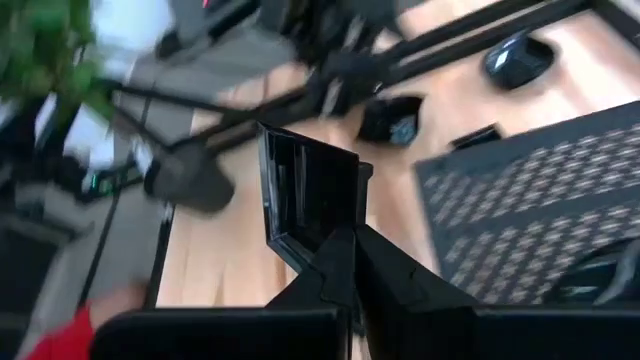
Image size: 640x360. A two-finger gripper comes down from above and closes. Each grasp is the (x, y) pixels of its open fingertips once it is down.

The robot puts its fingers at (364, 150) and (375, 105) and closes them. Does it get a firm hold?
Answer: Yes

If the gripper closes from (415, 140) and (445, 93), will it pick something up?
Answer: No

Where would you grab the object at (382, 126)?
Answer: [[399, 153], [430, 105]]

